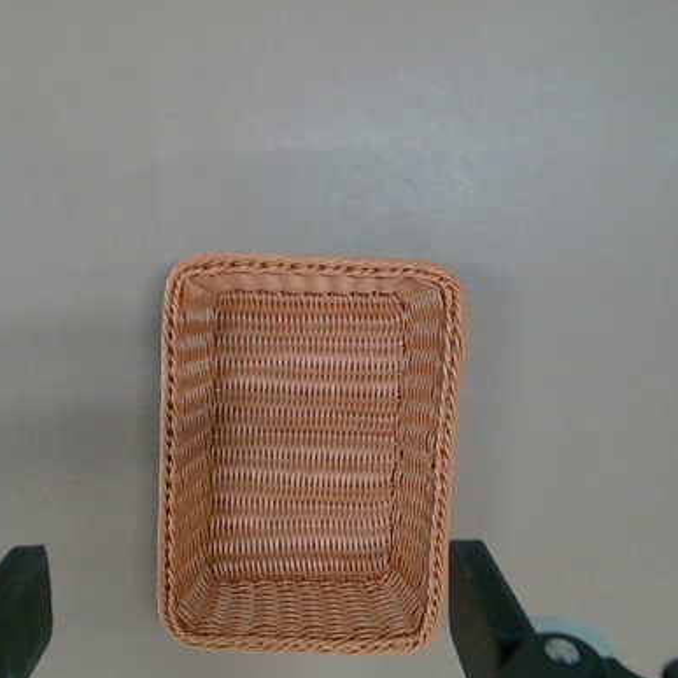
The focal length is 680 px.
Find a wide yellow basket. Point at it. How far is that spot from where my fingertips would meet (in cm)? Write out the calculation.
Where the fingertips would meet: pixel (250, 554), depth ≈ 16.4 cm
Wide yellow basket: pixel (312, 370), depth ≈ 61.3 cm
Ahead = object depth - fingertip depth = 61.3 - 16.4 = 44.9 cm
Right of the fingertips ≈ 2.7 cm
Down from the fingertips ≈ -0.3 cm
Distance = √(ahead² + right² + down²) = √(44.9² + 2.7² + (-0.3)²) = 45.0 cm
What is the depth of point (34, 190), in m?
0.60
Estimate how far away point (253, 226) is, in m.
0.60
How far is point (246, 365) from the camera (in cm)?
61.3
